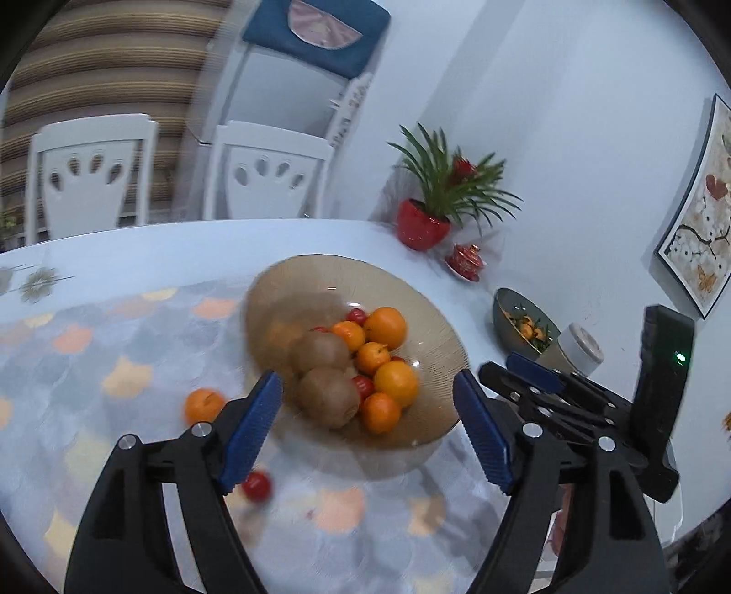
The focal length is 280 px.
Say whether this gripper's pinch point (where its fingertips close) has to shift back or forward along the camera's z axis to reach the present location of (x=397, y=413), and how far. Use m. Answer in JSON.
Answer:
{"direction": "forward", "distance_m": 0.134}

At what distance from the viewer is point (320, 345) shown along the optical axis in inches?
11.39

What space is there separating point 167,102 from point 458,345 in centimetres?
169.0

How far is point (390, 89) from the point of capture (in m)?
0.654

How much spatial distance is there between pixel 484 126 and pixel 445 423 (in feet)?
2.675

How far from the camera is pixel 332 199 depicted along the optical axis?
0.881 metres

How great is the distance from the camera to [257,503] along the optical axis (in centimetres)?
17.9

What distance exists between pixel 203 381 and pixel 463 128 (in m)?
0.907

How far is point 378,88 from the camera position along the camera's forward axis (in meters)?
0.678

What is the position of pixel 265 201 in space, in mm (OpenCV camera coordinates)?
(-277, -275, 709)

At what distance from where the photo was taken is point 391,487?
0.240 m

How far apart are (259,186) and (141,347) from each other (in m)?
0.578

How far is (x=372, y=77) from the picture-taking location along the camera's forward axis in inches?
26.77

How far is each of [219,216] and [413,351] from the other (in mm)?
612

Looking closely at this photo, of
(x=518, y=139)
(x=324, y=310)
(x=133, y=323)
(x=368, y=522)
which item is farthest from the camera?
(x=518, y=139)

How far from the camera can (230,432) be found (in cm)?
7.3

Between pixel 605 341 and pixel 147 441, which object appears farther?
pixel 605 341

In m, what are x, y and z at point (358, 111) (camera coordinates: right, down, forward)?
(-0.022, -0.599, 0.746)

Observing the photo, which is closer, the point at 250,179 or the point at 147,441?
the point at 147,441

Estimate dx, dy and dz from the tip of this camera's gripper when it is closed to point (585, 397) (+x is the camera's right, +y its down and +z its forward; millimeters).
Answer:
(171, 40, 30)

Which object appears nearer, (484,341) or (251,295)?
(251,295)

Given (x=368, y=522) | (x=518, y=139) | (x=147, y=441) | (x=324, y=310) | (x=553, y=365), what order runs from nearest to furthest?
(x=147, y=441), (x=368, y=522), (x=553, y=365), (x=324, y=310), (x=518, y=139)

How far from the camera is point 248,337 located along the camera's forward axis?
23.7 centimetres

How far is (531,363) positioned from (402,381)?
139 mm

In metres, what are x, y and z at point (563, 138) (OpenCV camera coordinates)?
(0.533, -0.440, 0.526)

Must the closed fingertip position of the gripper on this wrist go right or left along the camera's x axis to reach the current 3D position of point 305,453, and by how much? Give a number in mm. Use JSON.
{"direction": "left", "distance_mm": 57}

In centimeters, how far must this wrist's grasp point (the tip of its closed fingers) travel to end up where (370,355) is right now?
20.0
